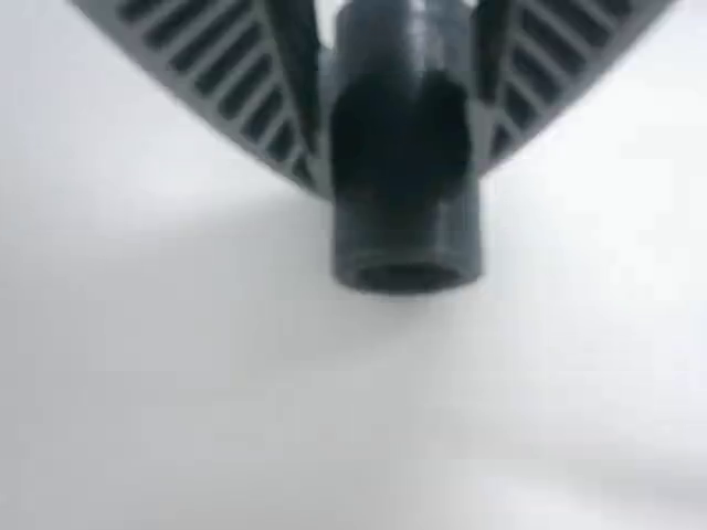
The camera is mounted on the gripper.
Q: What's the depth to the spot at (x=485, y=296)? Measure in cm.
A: 14.0
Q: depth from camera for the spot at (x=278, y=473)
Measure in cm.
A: 16.2
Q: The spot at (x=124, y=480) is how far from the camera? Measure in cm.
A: 17.1
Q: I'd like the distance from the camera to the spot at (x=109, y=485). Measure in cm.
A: 17.2
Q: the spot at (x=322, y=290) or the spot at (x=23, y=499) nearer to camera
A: spot at (x=322, y=290)
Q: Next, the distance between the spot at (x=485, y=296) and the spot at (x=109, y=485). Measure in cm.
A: 14.3
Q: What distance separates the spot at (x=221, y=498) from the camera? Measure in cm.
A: 16.7
